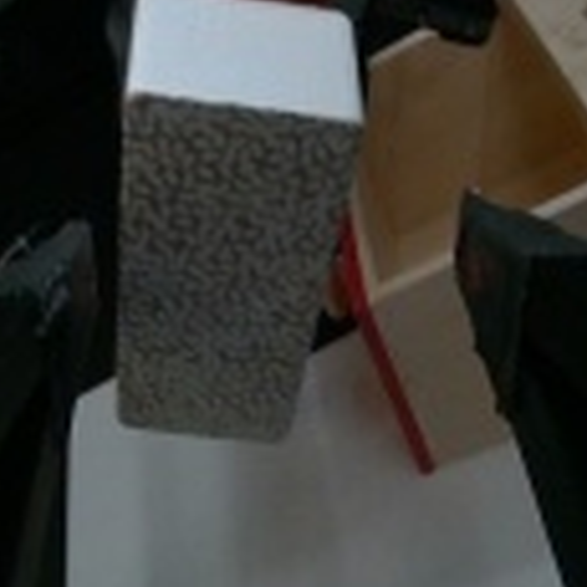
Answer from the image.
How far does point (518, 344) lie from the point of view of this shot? Point (518, 344) sits about 12.9 cm away.
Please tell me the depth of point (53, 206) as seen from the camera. Roughly 60.0 cm from the viewpoint.
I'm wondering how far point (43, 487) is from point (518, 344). It's about 7.4 cm.
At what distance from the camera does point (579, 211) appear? Around 29.5 cm.
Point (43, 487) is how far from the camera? It's roughly 11.9 cm from the lens.
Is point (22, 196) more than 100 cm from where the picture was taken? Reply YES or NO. NO
